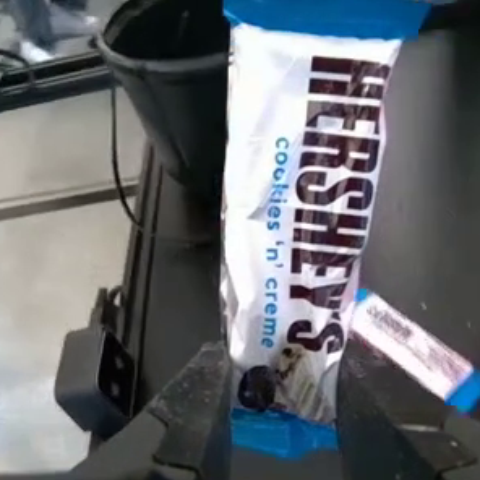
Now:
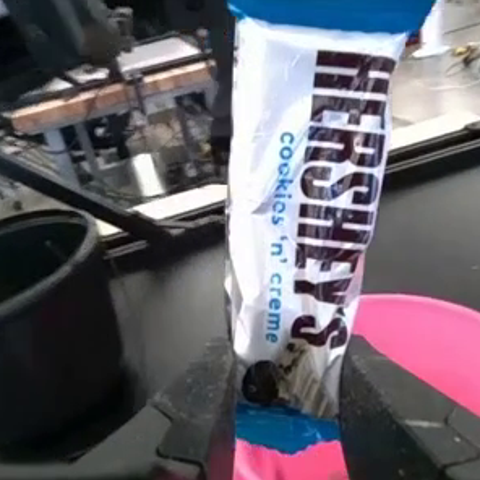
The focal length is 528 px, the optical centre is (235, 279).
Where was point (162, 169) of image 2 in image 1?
out of view
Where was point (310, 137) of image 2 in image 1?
moved
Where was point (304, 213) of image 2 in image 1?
moved
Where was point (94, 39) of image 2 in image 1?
out of view
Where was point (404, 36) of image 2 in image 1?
moved
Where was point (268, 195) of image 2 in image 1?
moved
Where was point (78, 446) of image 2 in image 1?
hidden
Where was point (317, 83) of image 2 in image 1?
moved
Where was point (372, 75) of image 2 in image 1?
moved
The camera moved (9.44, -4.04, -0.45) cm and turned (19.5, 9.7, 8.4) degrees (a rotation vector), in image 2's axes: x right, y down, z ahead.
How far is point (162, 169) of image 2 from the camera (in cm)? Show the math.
Same point in image 1: out of view, so can't triangulate
Depth ≈ 295.8 cm
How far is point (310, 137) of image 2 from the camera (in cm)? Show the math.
Same point in image 1: it moved, so can't triangulate
Depth ≈ 8.7 cm
